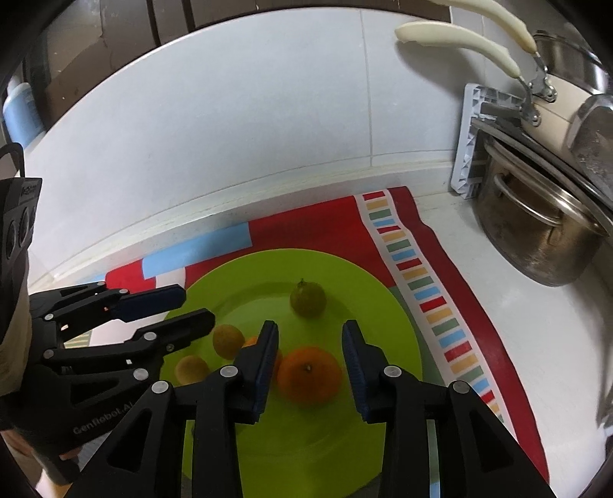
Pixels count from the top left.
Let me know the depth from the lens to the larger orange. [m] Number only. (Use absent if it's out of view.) 0.130
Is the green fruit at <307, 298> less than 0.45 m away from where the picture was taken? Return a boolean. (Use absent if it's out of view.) true
